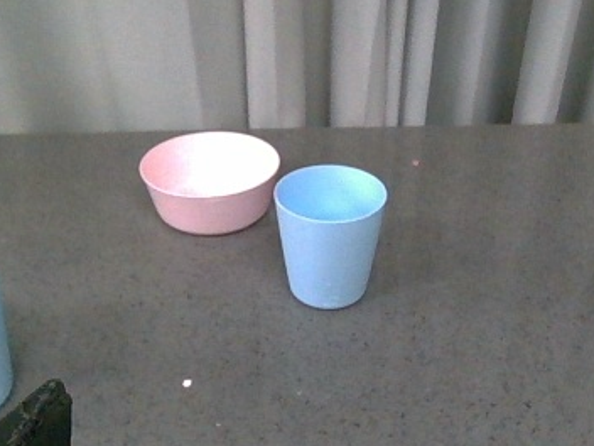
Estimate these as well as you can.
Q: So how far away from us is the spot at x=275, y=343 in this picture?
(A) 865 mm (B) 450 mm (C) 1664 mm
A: B
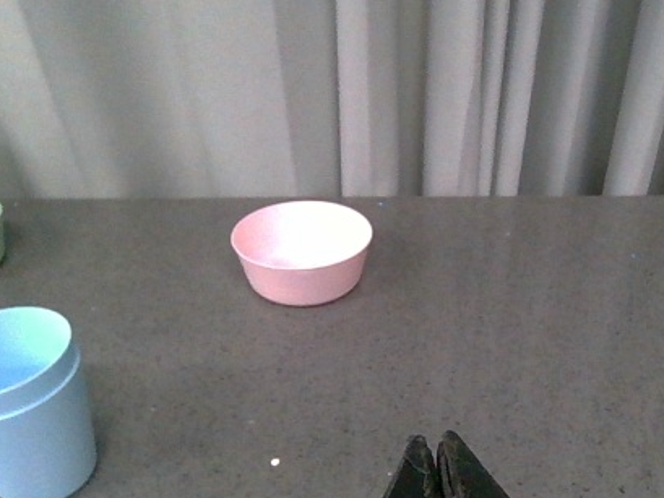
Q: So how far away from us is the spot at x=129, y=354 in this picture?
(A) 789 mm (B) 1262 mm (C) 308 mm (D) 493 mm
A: D
